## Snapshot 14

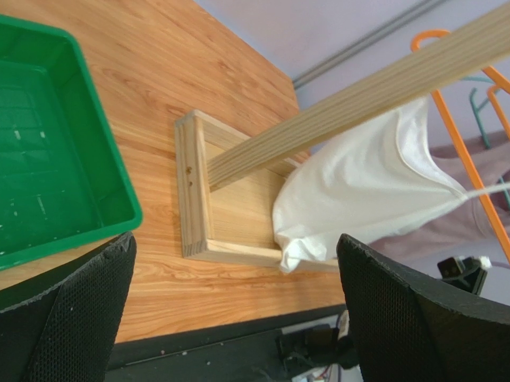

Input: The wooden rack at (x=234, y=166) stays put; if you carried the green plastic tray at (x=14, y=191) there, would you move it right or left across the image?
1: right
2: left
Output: 1
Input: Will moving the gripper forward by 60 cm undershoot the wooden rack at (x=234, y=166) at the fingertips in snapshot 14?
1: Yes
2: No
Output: 2
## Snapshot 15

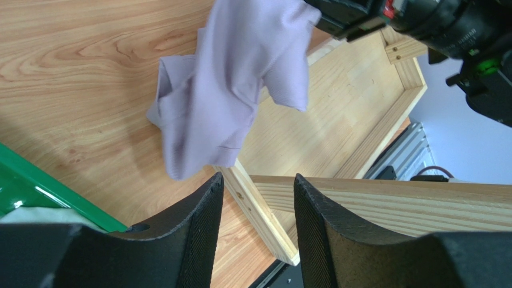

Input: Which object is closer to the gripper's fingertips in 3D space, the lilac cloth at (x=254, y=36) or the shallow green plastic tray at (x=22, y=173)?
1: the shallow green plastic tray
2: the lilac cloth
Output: 2
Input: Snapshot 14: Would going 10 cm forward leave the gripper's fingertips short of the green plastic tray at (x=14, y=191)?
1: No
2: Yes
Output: 2
